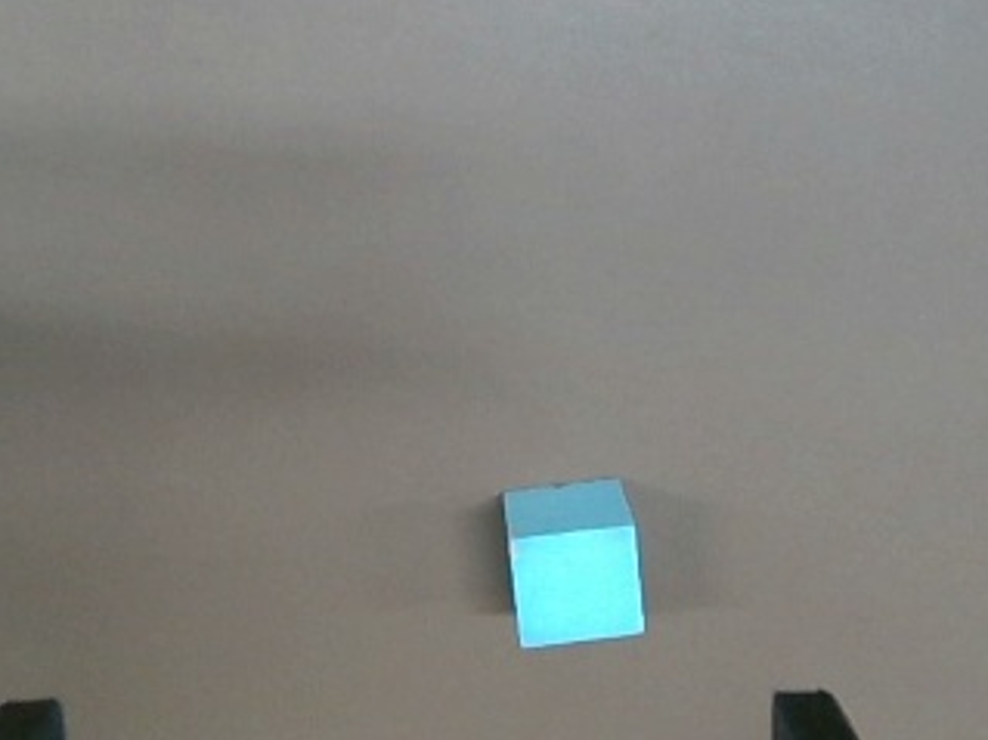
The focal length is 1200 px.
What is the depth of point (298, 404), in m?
0.62
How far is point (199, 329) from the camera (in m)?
0.61
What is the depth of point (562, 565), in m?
0.58
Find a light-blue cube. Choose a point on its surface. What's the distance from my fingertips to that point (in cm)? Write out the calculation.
Where the fingertips would meet: pixel (424, 710), depth ≈ 16.4 cm
Light-blue cube: pixel (574, 540), depth ≈ 58.3 cm
Forward = object depth - fingertip depth = 58.3 - 16.4 = 41.9 cm
Right of the fingertips ≈ 4.5 cm
Down from the fingertips ≈ 7.0 cm
Straight-line distance = √(forward² + right² + down²) = √(41.9² + 4.5² + 7.0²) = 42.7 cm
